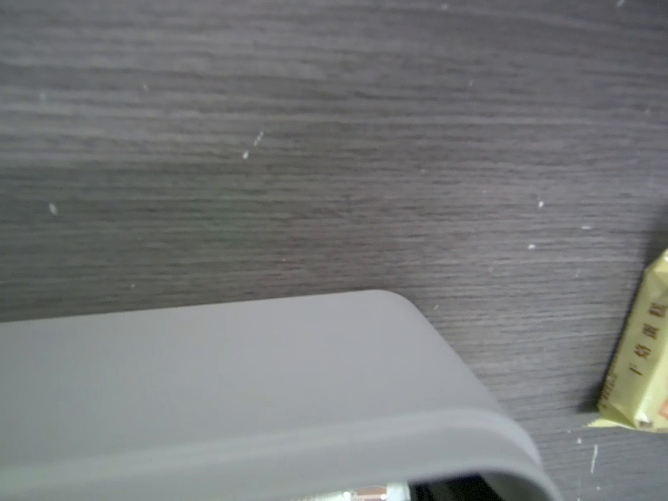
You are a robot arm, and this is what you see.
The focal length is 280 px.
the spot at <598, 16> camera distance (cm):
8.0
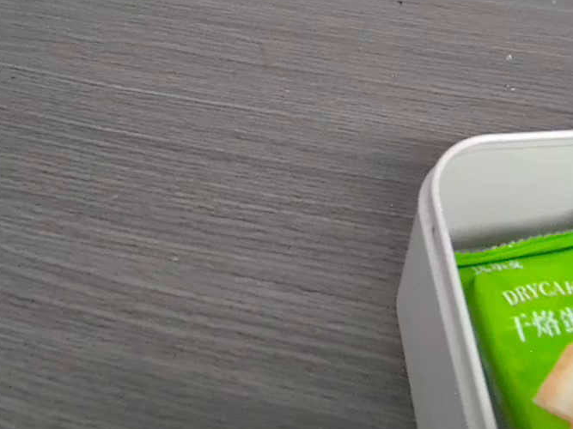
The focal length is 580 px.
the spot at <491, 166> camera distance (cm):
16.0
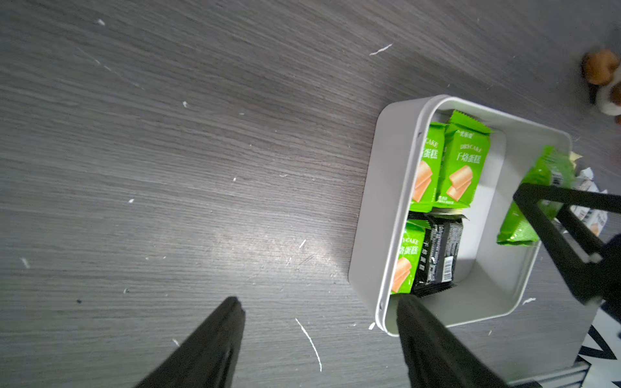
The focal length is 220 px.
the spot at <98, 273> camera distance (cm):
15.3
